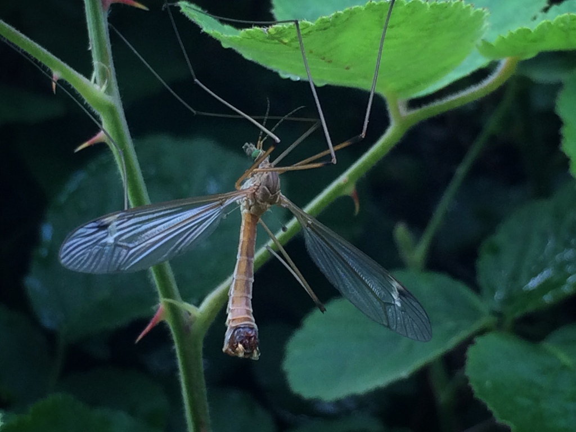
(1) What's the spatial distance between the green stem near 458,180 and the plant stem near 361,169 (meters)?
Solution: Approximately 0.043 meters.
(2) For this image, determine the depth of the blurred leaf near 104,196. In meters, please.
Solution: Approximately 0.120 meters.
(3) Please tell me the depth of the plant stem near 361,169 as seen from the camera. In meters, please.
Solution: Approximately 0.089 meters.
(4) What's the length of the vector from the blurred leaf near 104,196 to the crane fly near 203,218 (meters)?
Solution: Approximately 0.024 meters.
(5) Find which of the green stem near 458,180 and pixel 246,275 lies farther from the camera.
Solution: The green stem near 458,180.
(6) Between pixel 440,31 and pixel 203,59, which is further from where the shot was taken?
Solution: Pixel 203,59.
(7) How far is the crane fly near 203,218 from where the picture was taken (meters)?
Solution: Approximately 0.101 meters.
